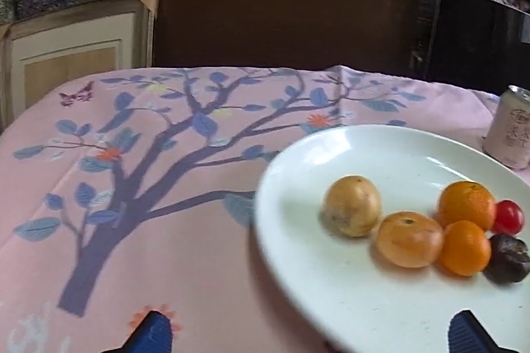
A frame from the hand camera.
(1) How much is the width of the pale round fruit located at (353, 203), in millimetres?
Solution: 40
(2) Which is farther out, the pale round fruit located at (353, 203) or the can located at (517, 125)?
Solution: can
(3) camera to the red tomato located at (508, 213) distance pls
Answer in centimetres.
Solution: 25.0
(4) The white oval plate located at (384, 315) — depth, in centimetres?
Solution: 19.5
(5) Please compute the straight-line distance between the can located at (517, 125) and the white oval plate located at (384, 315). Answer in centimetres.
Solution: 29.0
